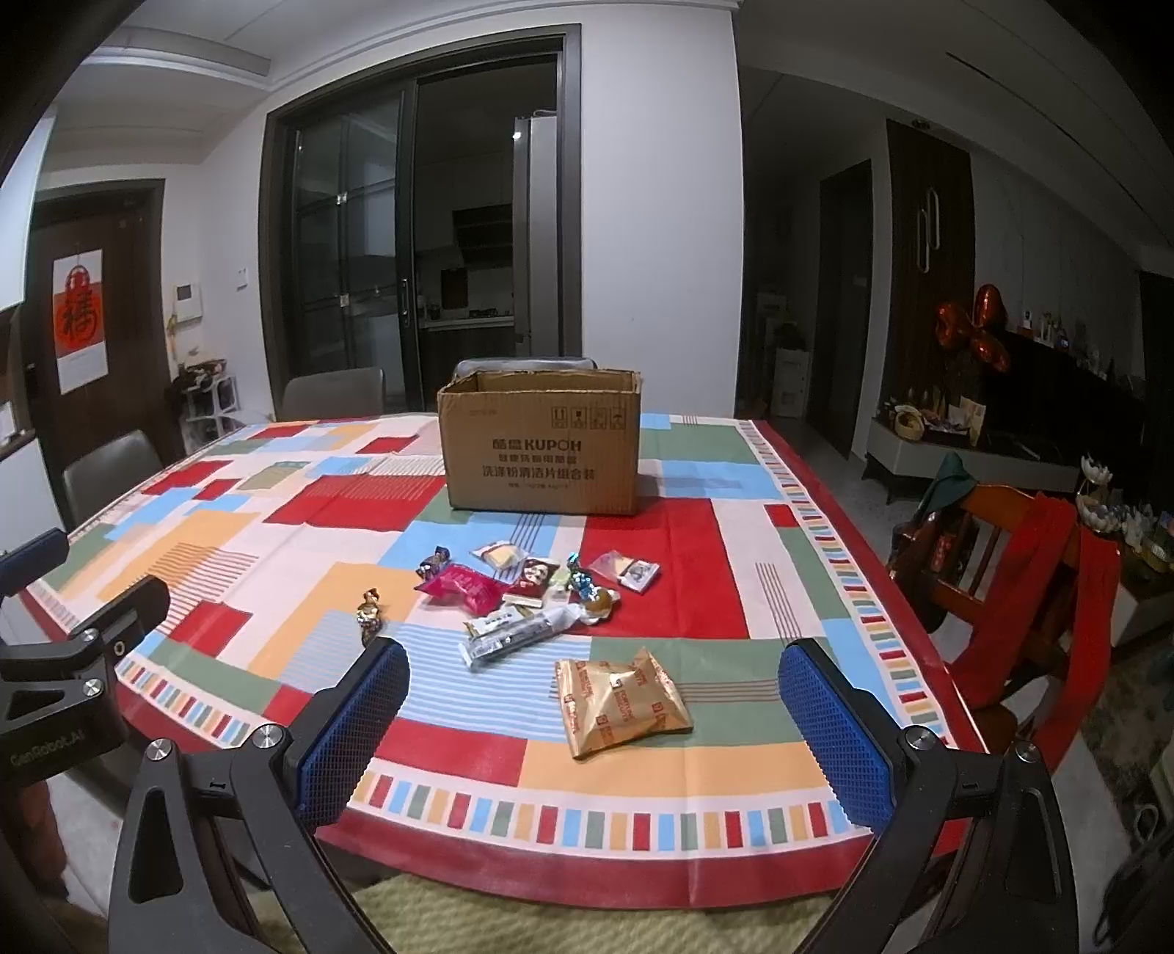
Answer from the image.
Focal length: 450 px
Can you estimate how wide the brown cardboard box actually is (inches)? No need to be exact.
9
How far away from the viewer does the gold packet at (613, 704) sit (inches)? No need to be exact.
10
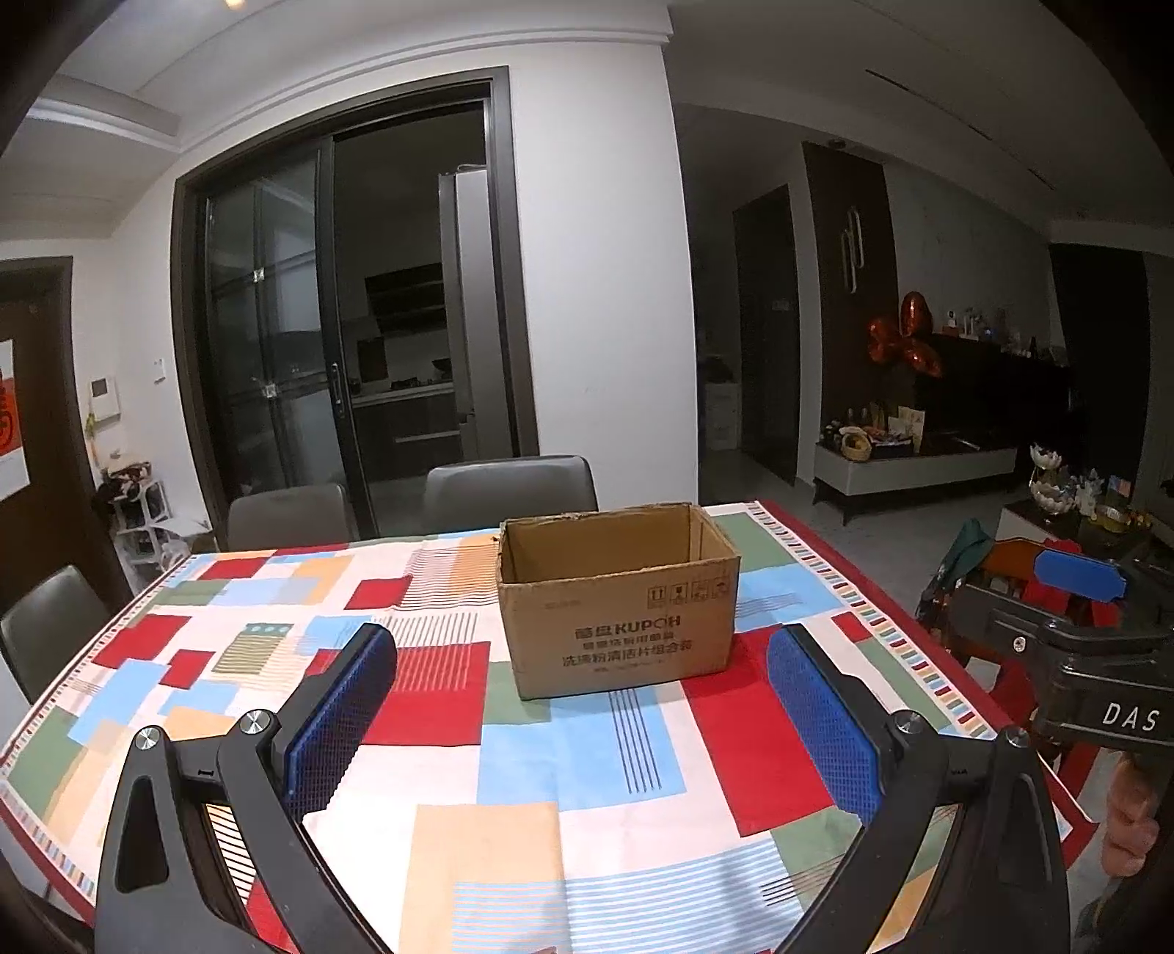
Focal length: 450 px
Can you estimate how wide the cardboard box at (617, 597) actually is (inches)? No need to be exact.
9
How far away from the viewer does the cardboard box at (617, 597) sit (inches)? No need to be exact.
16
